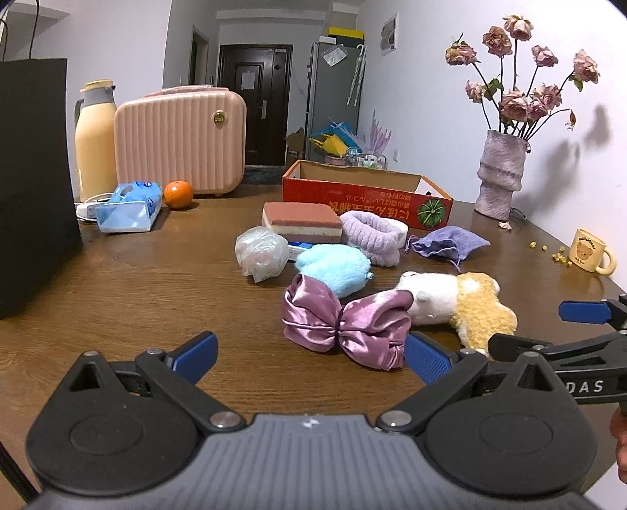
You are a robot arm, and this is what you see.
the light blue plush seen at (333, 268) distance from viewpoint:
31.4 centimeters
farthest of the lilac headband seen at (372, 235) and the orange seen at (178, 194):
the orange
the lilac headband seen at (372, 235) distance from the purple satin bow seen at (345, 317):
16.7 centimeters
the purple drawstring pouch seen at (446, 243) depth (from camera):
40.8 centimeters
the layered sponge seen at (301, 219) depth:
37.1 centimeters
